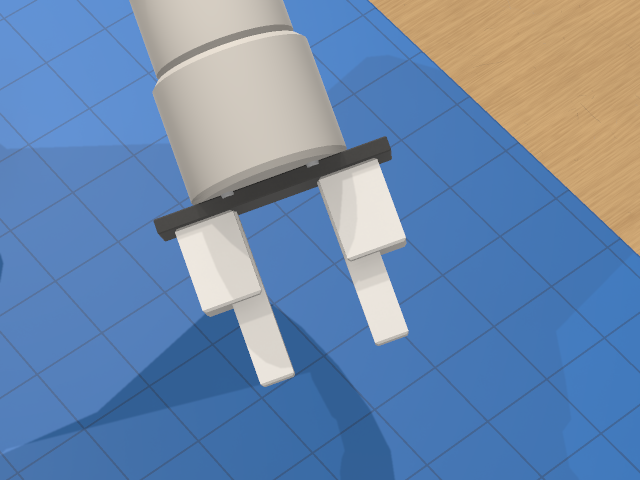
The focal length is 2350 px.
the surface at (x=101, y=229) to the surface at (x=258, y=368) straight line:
20.0 cm.
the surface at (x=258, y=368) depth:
88.1 cm.
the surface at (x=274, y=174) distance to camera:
88.1 cm.
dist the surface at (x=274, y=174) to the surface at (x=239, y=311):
5.3 cm.
